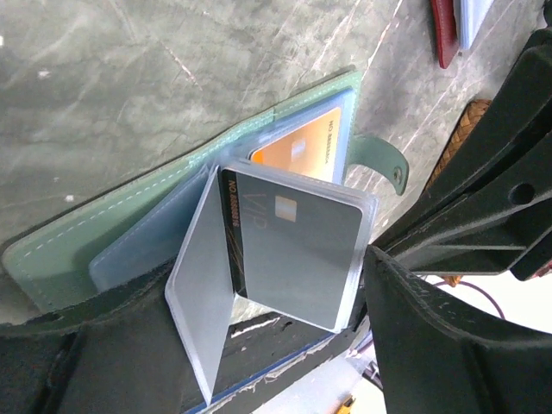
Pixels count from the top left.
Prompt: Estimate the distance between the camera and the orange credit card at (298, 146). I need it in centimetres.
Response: 16.9 centimetres

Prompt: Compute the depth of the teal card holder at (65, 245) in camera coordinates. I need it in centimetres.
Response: 11.9 centimetres

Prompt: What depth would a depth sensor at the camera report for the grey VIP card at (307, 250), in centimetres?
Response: 15.1 centimetres

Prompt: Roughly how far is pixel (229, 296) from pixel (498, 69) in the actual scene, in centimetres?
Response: 37.3 centimetres

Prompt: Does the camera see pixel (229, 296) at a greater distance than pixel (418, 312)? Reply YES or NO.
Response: YES

